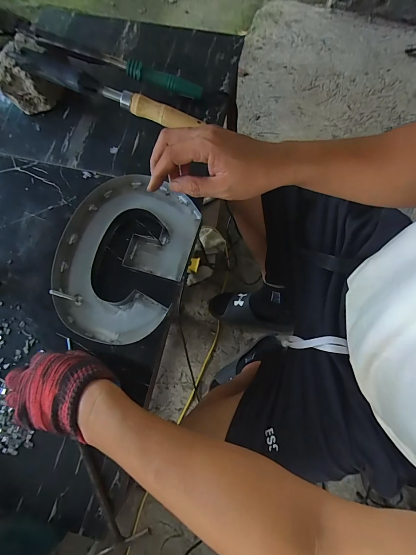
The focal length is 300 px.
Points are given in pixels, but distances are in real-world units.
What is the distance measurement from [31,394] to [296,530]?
29.8cm

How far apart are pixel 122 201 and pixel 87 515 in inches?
17.34

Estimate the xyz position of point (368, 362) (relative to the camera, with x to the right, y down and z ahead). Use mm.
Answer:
(211, 112, 400)

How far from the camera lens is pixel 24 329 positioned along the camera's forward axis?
1.475 ft

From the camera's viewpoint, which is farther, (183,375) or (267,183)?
(183,375)

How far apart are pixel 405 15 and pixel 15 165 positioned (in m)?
1.724

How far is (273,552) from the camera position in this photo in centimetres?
22.7

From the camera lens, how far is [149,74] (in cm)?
49.6

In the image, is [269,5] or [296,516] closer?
[296,516]

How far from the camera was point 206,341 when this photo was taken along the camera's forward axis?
40.04 inches

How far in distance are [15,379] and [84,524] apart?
0.680 feet

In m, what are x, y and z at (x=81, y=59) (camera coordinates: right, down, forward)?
(-0.204, -0.351, 0.490)

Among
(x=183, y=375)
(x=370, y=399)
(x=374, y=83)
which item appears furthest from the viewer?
(x=374, y=83)

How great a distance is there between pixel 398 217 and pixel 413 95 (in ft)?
3.701

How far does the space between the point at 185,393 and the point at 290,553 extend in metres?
0.786

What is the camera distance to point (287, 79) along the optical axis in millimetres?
1273

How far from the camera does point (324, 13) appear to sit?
140.3 cm

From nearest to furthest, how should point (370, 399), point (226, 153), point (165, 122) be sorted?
point (226, 153) → point (370, 399) → point (165, 122)

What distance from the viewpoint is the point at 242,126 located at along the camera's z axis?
3.974ft

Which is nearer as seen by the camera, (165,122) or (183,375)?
(165,122)

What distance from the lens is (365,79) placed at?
1.279 m

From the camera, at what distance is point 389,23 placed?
53.24 inches

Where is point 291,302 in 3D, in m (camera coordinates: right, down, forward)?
(0.238, 0.072, 0.870)
